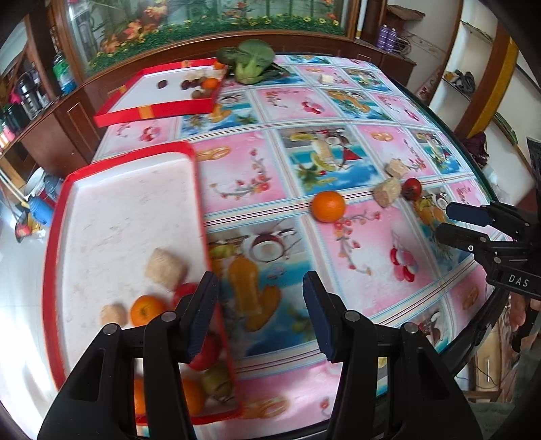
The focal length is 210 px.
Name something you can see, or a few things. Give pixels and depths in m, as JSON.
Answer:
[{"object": "tomato", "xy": [412, 189], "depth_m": 0.216}, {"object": "green leafy vegetable", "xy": [249, 63], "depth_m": 0.334}]

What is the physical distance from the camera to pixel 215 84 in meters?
0.328

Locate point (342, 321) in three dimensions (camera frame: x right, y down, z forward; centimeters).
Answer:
(3.3, 4.0, 7.4)

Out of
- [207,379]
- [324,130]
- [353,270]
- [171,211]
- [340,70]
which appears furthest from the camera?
[340,70]

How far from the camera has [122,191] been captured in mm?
225

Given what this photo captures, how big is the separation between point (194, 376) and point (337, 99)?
1.614 feet

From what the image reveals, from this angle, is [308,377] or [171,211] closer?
[308,377]

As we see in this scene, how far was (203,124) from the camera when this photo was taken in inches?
11.87

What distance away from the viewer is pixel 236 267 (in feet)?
0.633

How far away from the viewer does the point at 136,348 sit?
2.37 inches

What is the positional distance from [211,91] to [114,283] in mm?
344

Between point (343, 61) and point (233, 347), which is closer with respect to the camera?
point (233, 347)

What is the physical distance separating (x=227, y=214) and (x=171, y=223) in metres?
0.062

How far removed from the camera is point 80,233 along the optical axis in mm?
190

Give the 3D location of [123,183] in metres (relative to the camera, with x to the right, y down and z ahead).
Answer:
(-0.181, -0.051, 0.231)

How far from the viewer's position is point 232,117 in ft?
1.017

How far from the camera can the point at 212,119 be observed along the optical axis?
30.7 centimetres

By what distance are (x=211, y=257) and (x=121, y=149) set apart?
24.7cm
